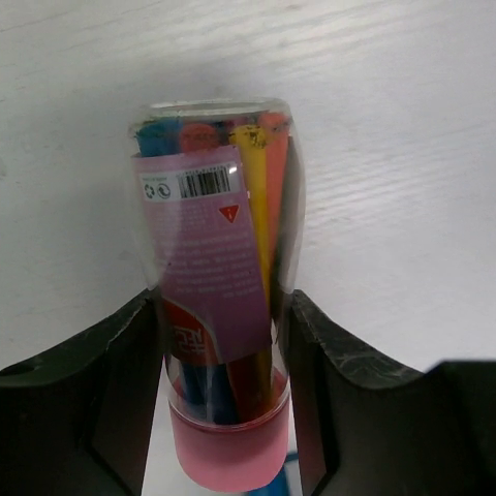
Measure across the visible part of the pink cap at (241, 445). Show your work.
Actual size: about 3.8 cm
Edge pixels: (177, 451), (288, 442)
Size in the image = sqrt((288 - 177)^2 + (451 - 442)^2) = 111 px
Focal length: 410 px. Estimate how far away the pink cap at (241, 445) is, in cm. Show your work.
Depth = focal length * actual size / size in the image = 410 * 3.8 / 111 = 14.0 cm
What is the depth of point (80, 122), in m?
0.144
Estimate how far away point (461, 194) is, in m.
0.164
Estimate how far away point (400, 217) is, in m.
0.165
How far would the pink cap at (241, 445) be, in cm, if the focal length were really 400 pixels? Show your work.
Depth = focal length * actual size / size in the image = 400 * 3.8 / 111 = 13.7 cm
